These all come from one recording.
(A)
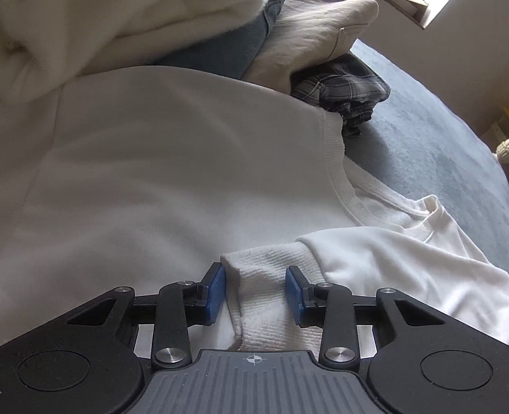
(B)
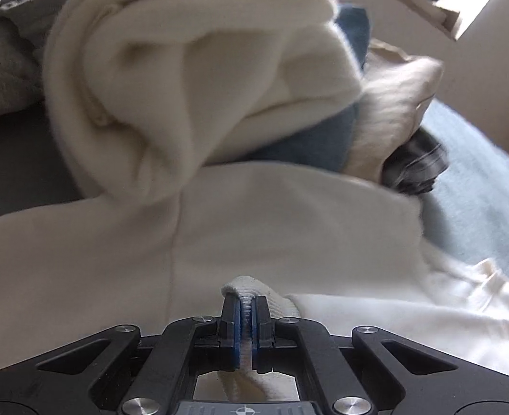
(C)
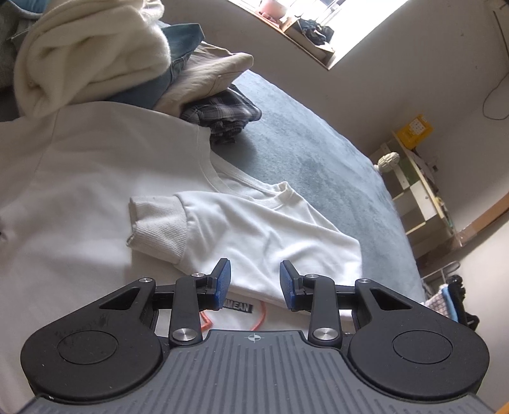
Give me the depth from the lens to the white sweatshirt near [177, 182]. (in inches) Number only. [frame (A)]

6.8

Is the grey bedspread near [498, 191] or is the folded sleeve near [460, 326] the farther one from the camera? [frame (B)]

grey bedspread

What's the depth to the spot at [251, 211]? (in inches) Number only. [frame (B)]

9.0

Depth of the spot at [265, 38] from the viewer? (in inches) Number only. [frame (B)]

8.1

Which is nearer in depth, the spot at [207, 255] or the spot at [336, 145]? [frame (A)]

spot at [207, 255]

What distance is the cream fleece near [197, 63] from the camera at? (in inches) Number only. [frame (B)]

7.7

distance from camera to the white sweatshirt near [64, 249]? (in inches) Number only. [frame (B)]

6.5

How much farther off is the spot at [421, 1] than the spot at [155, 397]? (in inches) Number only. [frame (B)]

46.0

